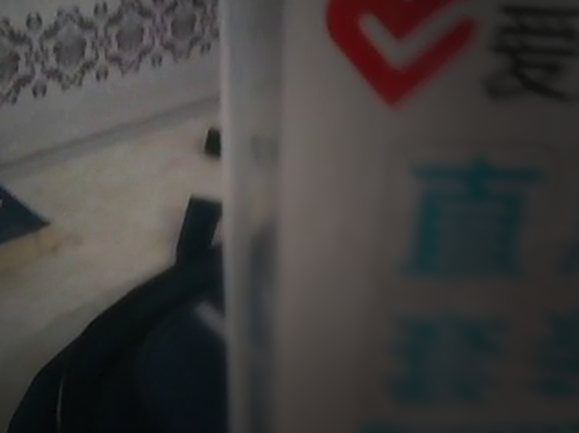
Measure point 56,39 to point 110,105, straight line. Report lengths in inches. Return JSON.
{"value_in": 3.5}
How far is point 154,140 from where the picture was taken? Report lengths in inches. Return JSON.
{"value_in": 26.3}
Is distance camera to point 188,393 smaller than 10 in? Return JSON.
{"value": false}
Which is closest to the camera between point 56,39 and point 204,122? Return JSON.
{"value": "point 56,39"}
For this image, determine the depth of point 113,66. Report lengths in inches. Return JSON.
{"value_in": 26.2}
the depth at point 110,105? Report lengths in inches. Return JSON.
{"value_in": 26.9}
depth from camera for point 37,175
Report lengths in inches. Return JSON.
{"value_in": 23.6}
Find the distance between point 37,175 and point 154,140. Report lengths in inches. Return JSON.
{"value_in": 4.4}
